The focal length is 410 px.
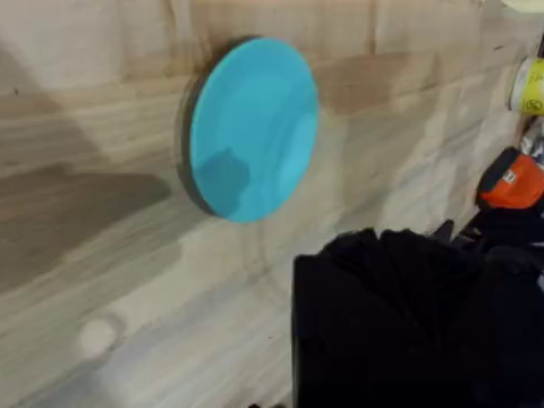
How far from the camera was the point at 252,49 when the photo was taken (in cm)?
23.3

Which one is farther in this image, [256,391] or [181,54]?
[256,391]

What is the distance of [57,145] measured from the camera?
6.92 inches

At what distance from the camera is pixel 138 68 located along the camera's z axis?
0.194 metres

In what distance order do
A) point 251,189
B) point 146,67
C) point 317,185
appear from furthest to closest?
point 317,185 → point 251,189 → point 146,67

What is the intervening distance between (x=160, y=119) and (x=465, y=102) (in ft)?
1.701

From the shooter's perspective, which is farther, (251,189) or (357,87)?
(357,87)

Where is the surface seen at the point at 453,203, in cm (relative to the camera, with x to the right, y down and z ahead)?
(31.6, -0.1, 70.8)

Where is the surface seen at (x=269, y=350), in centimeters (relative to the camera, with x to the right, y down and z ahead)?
(-0.2, 12.9, 36.3)

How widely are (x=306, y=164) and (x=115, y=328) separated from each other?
168mm

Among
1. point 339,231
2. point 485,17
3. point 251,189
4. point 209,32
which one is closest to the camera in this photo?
point 209,32

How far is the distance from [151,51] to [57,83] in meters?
0.046

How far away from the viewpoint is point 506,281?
5.91 inches

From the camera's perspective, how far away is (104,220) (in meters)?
0.202

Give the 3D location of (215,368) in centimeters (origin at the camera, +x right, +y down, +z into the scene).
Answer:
(-4.2, 12.3, 30.8)

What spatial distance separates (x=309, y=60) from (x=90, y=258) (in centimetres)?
19.2

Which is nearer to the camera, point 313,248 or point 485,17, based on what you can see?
point 313,248

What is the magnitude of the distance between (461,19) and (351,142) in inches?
9.94

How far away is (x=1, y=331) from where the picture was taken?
17.9 centimetres

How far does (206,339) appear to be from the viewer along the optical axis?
0.949 feet

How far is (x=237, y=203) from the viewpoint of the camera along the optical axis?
26.2cm

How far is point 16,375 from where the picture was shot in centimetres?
19.0

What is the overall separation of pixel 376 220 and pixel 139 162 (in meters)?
0.318
